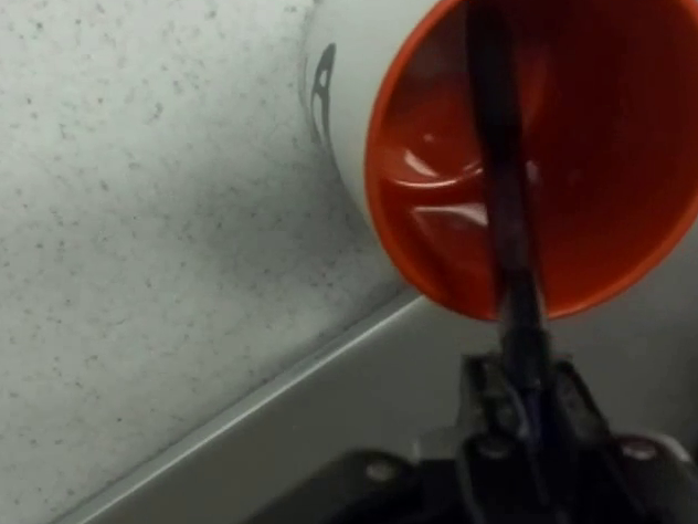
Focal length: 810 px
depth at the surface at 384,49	17.6 centimetres
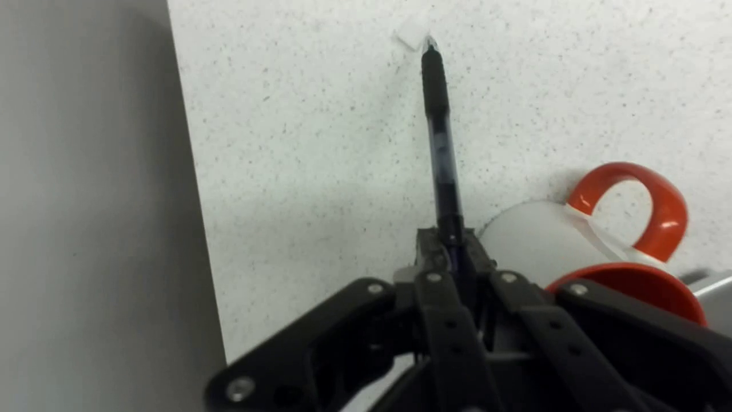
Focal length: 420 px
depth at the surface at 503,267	21.7 centimetres
